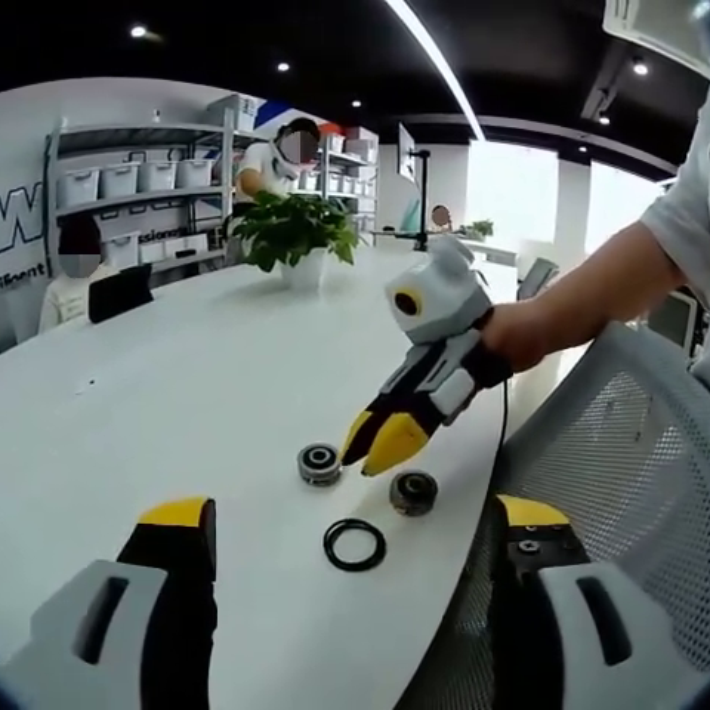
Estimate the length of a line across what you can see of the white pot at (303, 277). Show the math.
Physical size: about 12.5 cm
Edge pixels: (281, 269), (323, 269)
Apparent size = 323 - 281 = 42 px
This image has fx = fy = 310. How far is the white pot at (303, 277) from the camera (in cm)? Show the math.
Depth = focal length * physical size / apparent size = 310 * 12.5 / 42 = 92.3 cm
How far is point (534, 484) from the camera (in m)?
0.248
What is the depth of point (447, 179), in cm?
482.7
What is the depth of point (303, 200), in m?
0.810
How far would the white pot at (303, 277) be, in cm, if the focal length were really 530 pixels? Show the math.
Depth = focal length * physical size / apparent size = 530 * 12.5 / 42 = 157.7 cm
